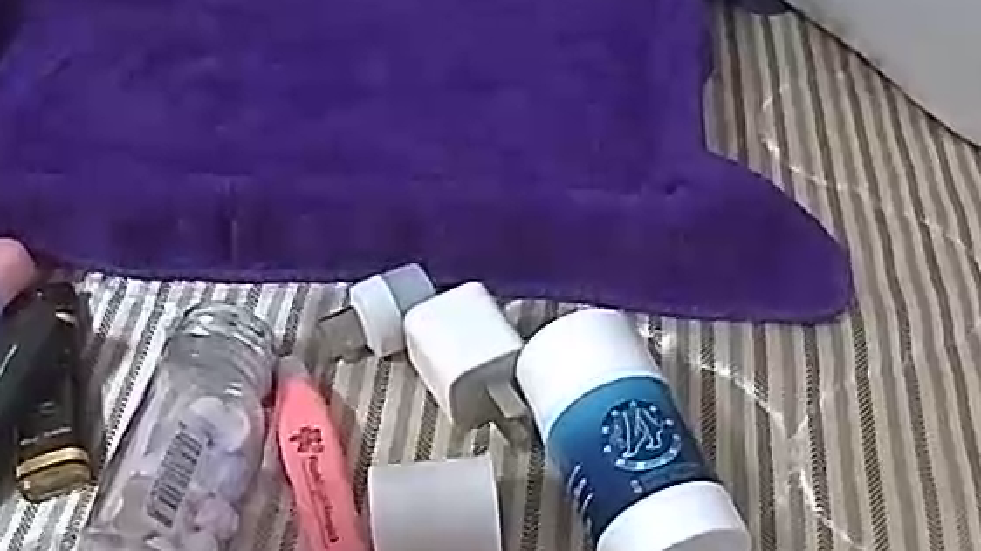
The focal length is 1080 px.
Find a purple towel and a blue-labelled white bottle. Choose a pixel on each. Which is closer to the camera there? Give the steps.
Purple towel: at (294, 77), depth: about 40.5 cm
Blue-labelled white bottle: at (671, 534), depth: about 24.4 cm
Compare the depths: 24.4 < 40.5
Answer: blue-labelled white bottle
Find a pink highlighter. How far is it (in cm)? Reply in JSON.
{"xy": [322, 487], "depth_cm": 27.7}
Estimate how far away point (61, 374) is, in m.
0.30
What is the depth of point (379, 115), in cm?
38.7
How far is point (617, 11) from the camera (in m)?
0.43
